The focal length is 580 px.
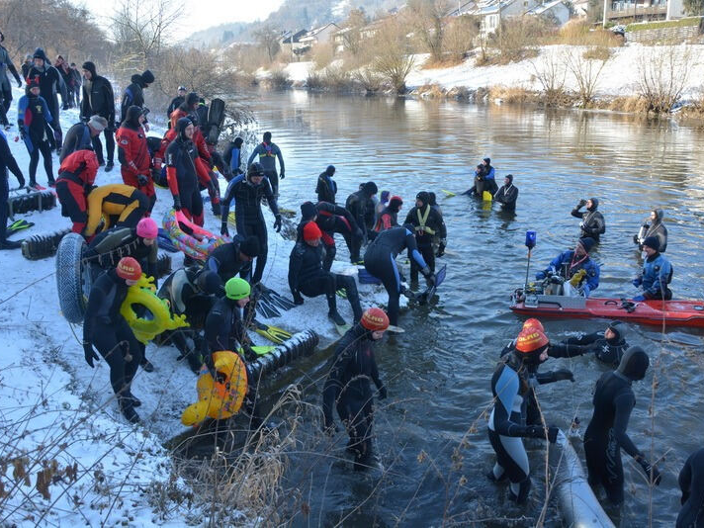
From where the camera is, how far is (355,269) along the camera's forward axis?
952 centimetres

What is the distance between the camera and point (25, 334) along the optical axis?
6274 millimetres

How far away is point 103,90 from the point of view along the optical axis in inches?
415

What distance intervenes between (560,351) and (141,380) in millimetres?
4422

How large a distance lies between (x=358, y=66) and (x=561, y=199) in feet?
157

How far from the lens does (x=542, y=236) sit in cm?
1292

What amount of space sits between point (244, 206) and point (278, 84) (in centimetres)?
6668

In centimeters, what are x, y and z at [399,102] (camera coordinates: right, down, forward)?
(385, -1293, 4667)

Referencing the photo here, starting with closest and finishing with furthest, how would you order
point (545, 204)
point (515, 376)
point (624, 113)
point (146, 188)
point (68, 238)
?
point (515, 376) → point (68, 238) → point (146, 188) → point (545, 204) → point (624, 113)

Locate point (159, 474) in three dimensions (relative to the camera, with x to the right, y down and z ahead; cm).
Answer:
(-151, 165, 463)

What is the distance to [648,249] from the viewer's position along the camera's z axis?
28.8 ft

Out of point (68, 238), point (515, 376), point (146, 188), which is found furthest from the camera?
point (146, 188)

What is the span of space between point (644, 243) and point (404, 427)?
5.04 m

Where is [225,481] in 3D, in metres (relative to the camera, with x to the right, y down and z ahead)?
(-0.97, 1.67, 4.53)

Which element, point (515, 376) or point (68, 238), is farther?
point (68, 238)

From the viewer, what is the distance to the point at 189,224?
8508 millimetres

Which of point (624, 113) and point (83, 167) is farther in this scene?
point (624, 113)

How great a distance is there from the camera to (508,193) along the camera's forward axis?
14.3 meters

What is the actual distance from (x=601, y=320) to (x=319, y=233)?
14.6 ft

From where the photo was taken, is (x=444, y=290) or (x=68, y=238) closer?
(x=68, y=238)

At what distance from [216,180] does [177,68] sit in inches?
584

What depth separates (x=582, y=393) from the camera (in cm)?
702

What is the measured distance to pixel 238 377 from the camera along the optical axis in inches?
201
